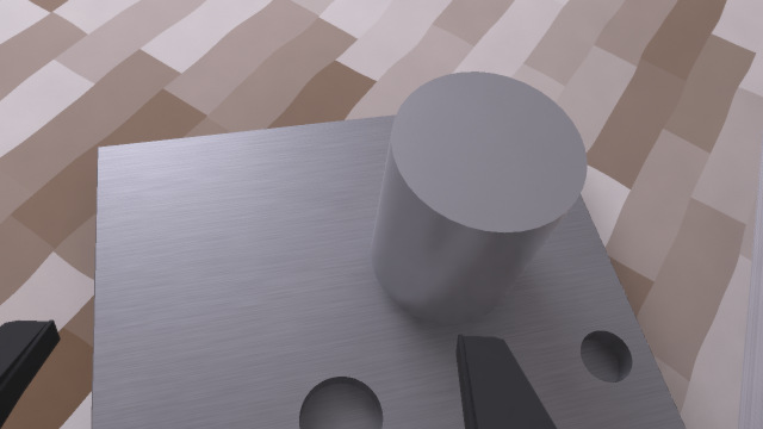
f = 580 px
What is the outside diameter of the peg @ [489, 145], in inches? 2.0 inches
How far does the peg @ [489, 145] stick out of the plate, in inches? 2.5 inches
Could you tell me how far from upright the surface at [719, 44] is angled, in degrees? 90°
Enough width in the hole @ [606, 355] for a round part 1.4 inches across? no
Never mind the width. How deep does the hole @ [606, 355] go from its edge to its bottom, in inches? 0.4 inches
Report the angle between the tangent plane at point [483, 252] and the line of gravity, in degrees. 0°
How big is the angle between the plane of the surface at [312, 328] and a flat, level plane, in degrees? 0°
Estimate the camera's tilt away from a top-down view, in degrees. 31°
